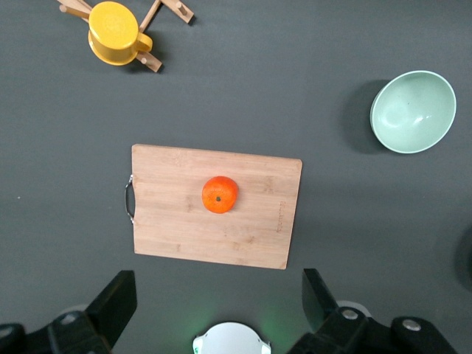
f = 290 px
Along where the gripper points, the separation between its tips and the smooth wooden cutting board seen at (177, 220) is 43cm.
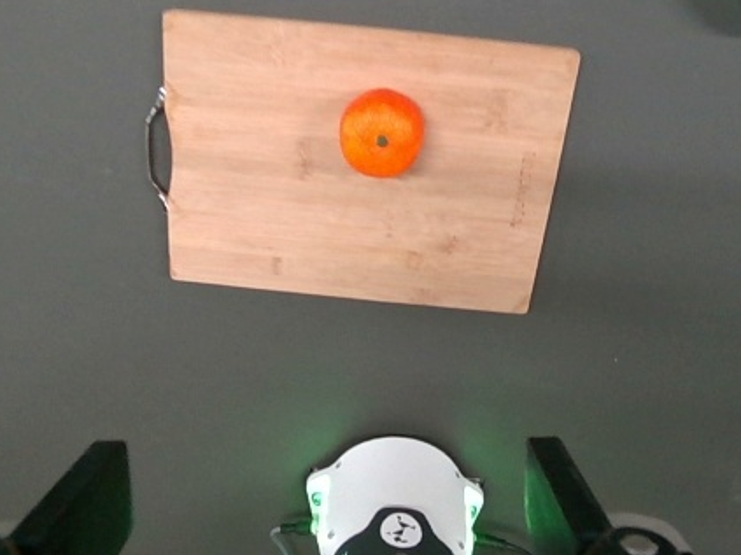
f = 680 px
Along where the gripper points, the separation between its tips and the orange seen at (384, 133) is 36cm.
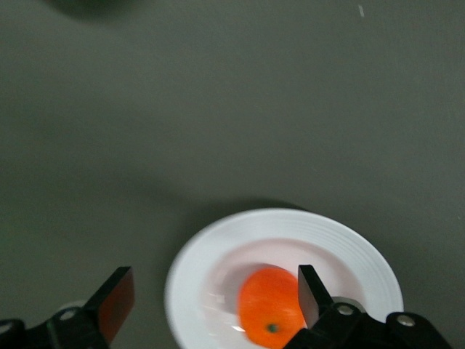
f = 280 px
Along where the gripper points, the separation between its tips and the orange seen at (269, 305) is 8cm.
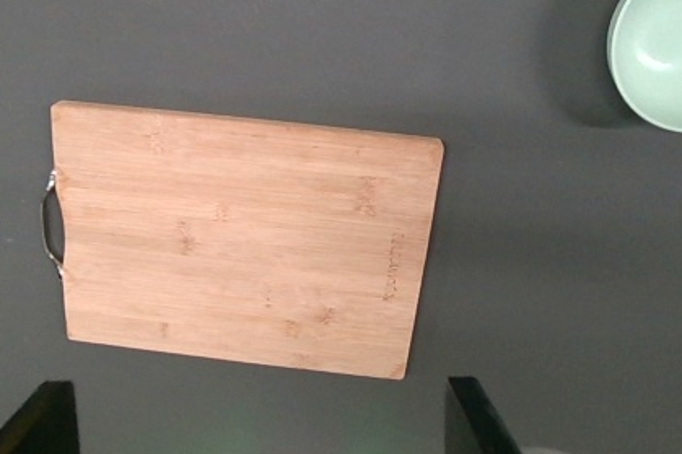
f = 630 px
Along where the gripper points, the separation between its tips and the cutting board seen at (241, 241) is 40cm.
